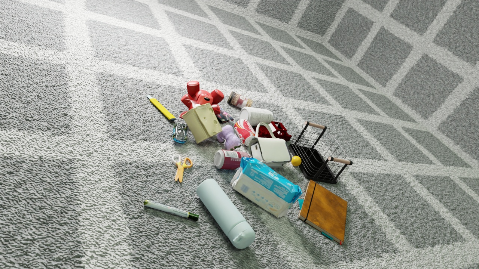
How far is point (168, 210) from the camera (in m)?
0.880
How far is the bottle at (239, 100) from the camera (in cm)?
154.5
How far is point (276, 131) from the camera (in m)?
1.413
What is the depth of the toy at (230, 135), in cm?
123.5
